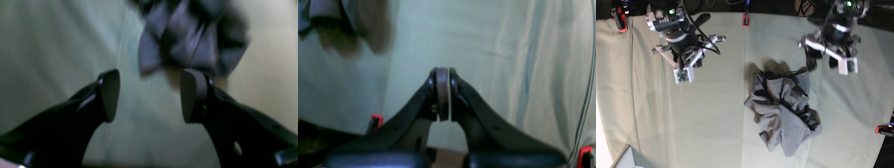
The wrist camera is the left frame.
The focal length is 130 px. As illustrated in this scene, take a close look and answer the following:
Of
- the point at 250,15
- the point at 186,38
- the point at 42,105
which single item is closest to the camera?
the point at 42,105

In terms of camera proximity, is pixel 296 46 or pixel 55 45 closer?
pixel 55 45

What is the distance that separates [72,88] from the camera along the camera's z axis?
0.221 m

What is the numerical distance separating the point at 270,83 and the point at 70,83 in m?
0.419

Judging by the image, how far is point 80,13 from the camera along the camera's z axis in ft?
0.801

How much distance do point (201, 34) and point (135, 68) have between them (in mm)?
160

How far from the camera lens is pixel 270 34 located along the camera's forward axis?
0.312 meters

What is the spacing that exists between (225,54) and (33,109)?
14.77 inches

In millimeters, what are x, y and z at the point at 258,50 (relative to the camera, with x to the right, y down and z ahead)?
(253, -81, 296)

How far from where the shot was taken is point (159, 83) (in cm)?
24.4

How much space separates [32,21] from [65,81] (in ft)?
0.424

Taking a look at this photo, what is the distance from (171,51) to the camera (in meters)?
0.259

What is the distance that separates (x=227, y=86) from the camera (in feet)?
0.872

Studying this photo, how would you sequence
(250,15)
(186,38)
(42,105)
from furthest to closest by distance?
(250,15) > (186,38) > (42,105)

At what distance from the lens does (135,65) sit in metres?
0.245

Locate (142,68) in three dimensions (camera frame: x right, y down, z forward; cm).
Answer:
(-1.8, -3.3, 24.6)

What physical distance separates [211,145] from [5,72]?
38.1 cm

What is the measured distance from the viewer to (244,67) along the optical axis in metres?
0.282

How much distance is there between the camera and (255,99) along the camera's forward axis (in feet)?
0.879

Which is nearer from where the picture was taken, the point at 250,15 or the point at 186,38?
the point at 186,38

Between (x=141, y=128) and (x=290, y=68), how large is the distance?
1.253 feet

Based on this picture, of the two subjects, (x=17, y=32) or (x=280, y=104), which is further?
(x=280, y=104)

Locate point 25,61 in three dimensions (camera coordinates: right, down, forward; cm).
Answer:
(-21.9, -4.2, 21.7)
